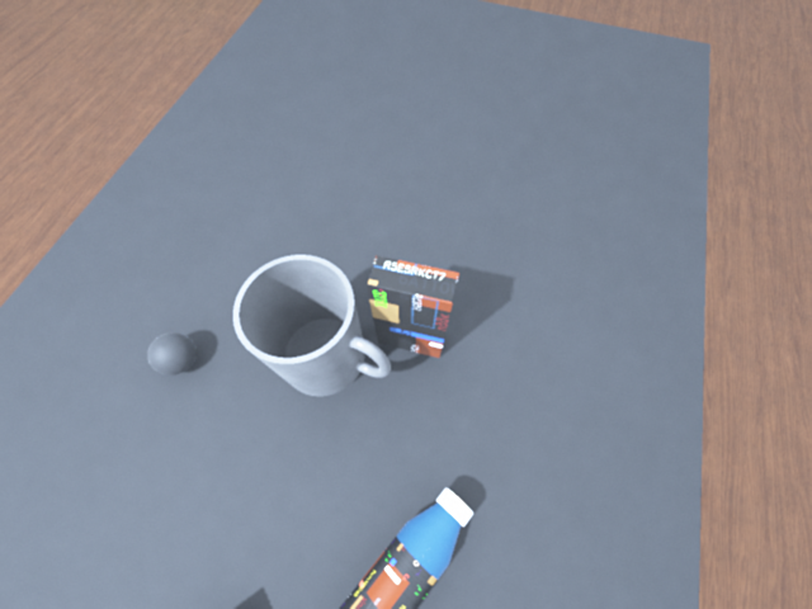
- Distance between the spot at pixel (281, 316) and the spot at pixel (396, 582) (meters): 0.246
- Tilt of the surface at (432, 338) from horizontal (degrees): 90
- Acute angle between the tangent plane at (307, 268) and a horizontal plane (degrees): 89
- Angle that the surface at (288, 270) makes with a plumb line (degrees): 1
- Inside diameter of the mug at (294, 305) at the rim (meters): 0.086
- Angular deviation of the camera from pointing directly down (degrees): 25
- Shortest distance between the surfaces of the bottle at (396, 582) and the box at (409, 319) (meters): 0.125
